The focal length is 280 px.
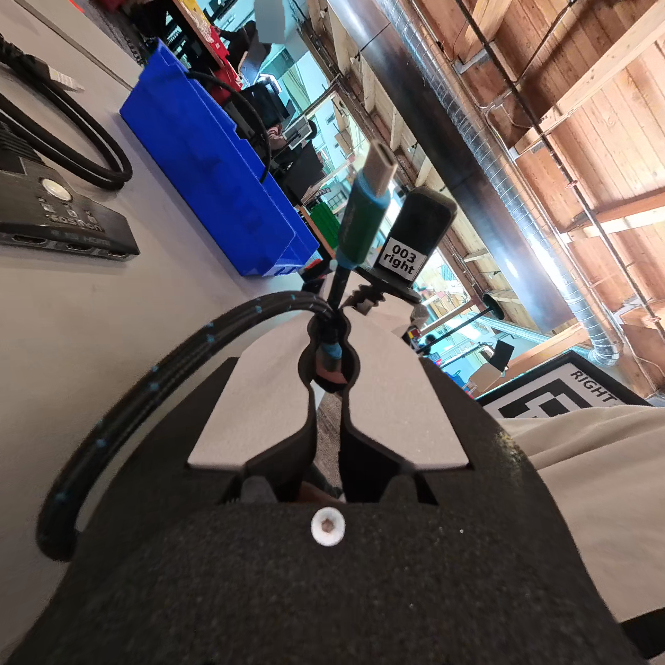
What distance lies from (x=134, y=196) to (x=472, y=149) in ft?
13.66

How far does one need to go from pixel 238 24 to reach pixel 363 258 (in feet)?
22.48

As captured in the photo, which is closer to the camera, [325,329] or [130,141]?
[325,329]

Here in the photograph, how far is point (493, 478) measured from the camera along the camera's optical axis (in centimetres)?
6.0

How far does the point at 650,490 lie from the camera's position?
0.24 metres

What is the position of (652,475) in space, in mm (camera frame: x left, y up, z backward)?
(-285, -127, -248)

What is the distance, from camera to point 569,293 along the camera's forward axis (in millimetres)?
3428

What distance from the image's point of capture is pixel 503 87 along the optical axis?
3385 millimetres

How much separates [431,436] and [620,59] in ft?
11.19

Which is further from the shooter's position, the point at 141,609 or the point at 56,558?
the point at 56,558

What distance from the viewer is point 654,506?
228 mm

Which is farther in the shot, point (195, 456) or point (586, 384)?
point (586, 384)

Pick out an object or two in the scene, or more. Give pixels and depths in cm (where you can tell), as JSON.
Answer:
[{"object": "braided black HDMI cable", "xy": [154, 387]}, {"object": "grey table", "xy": [90, 342], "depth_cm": 16.2}, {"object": "blue bin", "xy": [215, 173], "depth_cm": 36.8}, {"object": "thick black cable", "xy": [99, 139]}, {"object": "black switch", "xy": [54, 215], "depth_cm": 16.6}]

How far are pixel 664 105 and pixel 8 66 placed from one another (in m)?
3.89

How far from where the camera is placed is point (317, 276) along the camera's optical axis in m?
1.86

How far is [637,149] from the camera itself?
258.3 centimetres

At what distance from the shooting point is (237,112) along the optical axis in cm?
249.9

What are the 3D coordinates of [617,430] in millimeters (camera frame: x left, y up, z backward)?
(-304, -104, -298)
